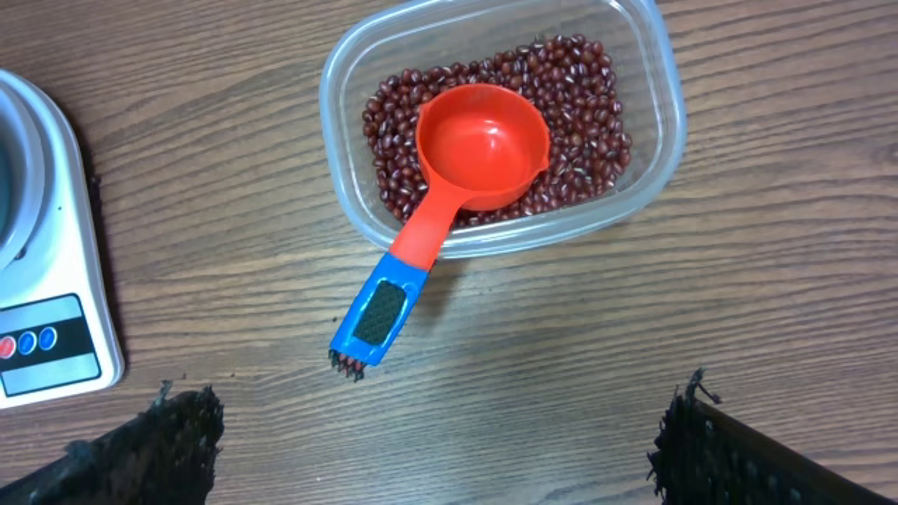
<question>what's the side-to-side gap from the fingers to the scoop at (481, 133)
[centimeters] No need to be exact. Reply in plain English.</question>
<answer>For the fingers to line up with the scoop at (481, 133), the hand should shift 2 cm to the right.</answer>
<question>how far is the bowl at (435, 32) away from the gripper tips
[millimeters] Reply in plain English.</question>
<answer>From the fingertips, the distance to the bowl at (435, 32) comes to 189 mm.</answer>
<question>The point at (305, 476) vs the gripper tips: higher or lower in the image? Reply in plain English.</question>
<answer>The point at (305, 476) is lower in the image.</answer>
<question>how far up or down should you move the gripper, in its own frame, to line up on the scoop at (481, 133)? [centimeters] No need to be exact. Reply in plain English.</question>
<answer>For the arm to point straight at the scoop at (481, 133), its up/down shift in the end effector's frame is 3 cm up.</answer>
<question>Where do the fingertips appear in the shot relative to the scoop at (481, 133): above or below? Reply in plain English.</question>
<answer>In the shot, the fingertips are below the scoop at (481, 133).</answer>
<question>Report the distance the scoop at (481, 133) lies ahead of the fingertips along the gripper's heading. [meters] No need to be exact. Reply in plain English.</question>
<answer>In the pointing direction, the distance still to close between the jaws and the scoop at (481, 133) is 0.17 m.</answer>
